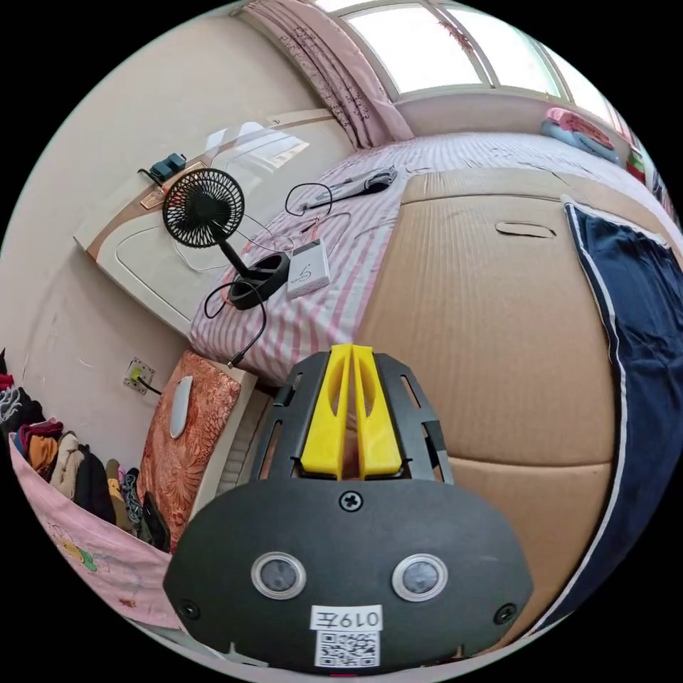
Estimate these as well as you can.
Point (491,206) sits 11 inches from the camera.
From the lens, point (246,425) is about 18 inches away.
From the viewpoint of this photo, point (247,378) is 17 inches away.
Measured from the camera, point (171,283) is 20 inches away.
